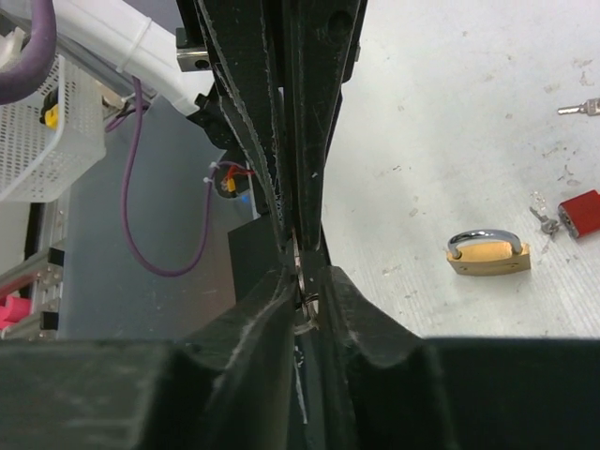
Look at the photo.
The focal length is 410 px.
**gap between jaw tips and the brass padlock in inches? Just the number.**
9.9

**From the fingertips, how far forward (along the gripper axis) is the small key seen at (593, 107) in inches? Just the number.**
10.2

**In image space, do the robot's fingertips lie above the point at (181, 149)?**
no

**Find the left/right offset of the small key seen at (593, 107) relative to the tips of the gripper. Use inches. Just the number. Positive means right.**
+11.0

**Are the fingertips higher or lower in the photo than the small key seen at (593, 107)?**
lower

